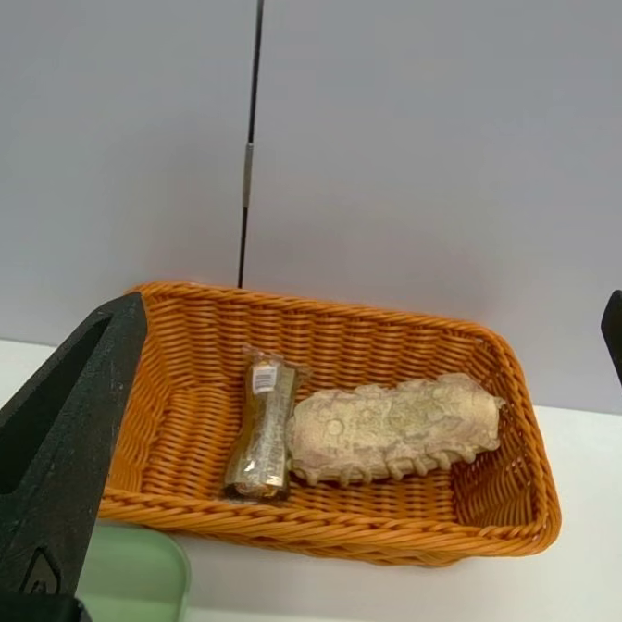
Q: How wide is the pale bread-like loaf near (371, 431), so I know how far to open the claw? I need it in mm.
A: It measures about 61 mm.
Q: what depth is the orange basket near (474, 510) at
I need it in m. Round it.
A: It's about 0.41 m away.
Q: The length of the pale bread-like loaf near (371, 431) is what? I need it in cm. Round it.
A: That's around 14 cm.
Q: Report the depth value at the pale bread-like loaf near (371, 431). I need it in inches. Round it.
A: Maybe 16 in.
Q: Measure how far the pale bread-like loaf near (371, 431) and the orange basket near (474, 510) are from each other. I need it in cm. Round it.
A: I get 9 cm.
